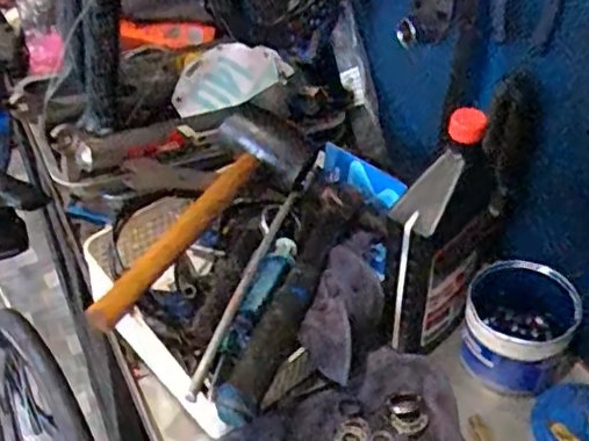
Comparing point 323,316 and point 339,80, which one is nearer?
point 323,316

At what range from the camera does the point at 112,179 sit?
817 mm

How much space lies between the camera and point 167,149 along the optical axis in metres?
0.828

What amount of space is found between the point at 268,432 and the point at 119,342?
190 millimetres

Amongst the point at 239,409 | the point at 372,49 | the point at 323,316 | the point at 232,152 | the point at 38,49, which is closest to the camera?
the point at 239,409

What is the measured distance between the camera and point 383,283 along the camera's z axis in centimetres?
70.3

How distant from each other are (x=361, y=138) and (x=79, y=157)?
1.355 ft

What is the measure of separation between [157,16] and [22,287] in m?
1.071

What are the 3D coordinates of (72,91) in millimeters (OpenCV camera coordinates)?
(-284, -166, 893)

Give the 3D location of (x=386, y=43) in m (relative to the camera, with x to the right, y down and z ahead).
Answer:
(0.120, -0.233, 0.931)

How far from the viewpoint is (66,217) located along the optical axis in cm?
94.4

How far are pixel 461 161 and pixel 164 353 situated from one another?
12.65 inches

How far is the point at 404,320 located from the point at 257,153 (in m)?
0.253

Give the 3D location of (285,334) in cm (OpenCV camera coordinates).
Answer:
(-0.9, 10.5, 64.8)

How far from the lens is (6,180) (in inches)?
41.47

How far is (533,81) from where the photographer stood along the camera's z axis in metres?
0.642

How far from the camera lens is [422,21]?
78.1 cm

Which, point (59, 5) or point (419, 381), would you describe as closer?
point (419, 381)

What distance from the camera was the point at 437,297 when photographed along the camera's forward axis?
2.276 feet

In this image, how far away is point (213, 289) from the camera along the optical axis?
70.0cm

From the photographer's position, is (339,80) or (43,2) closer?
(339,80)

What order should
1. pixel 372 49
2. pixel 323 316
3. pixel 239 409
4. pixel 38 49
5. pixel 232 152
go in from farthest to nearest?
1. pixel 38 49
2. pixel 372 49
3. pixel 232 152
4. pixel 323 316
5. pixel 239 409

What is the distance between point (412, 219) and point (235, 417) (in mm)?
228
